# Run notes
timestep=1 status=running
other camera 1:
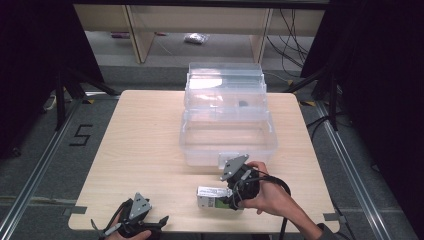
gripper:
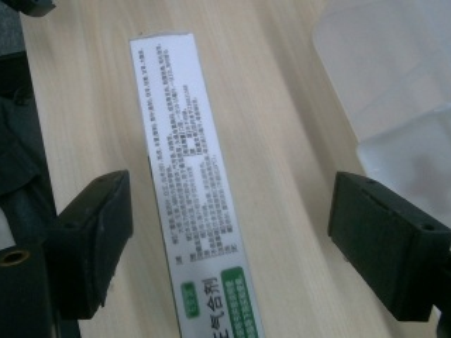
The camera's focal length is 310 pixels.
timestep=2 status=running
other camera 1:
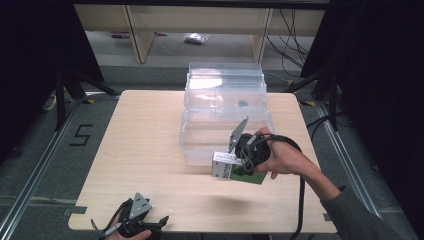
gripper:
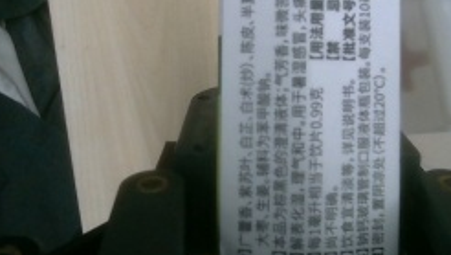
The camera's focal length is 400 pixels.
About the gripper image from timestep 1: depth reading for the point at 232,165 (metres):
0.215
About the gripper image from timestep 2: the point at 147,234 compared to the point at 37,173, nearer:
point at 147,234
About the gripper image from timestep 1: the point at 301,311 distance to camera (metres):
0.198
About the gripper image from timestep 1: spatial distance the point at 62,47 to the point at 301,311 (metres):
0.249
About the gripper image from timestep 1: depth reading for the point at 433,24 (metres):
0.270
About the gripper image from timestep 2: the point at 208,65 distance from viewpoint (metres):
0.259
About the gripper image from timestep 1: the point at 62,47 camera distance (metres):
0.218
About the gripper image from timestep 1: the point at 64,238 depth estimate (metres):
0.062
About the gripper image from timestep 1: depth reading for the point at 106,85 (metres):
0.216
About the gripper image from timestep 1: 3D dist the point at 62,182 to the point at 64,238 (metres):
0.153
